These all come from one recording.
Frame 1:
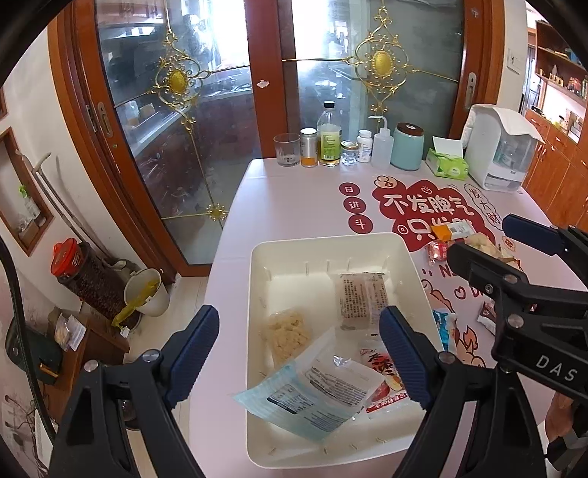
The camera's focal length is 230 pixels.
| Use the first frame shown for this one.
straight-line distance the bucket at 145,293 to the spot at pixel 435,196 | 54.6 in. |
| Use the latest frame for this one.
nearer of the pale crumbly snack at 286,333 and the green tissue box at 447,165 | The pale crumbly snack. |
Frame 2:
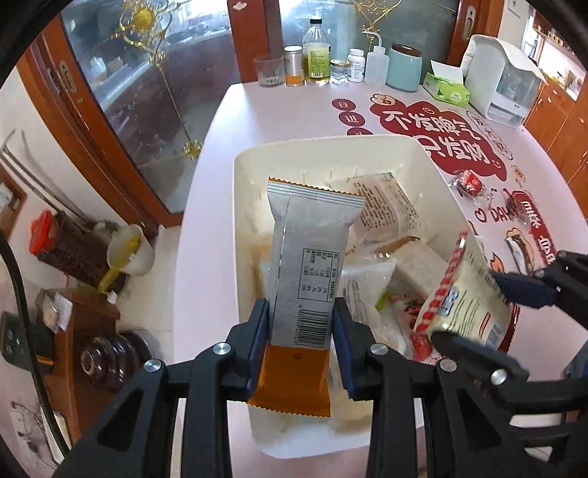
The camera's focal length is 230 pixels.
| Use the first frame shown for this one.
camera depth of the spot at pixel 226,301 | 15.4 in. |
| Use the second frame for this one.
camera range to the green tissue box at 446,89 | 18.4 in. |
